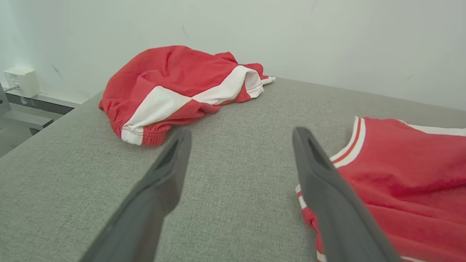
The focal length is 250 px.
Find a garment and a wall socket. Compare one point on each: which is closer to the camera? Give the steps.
Garment: at (452, 200), depth ~ 22.5 cm
Wall socket: at (23, 78), depth ~ 80.8 cm
Compare the depths: 22.5 < 80.8
Closer: garment
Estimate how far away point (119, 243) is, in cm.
6.2
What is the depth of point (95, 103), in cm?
38.5
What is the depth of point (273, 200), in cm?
23.6
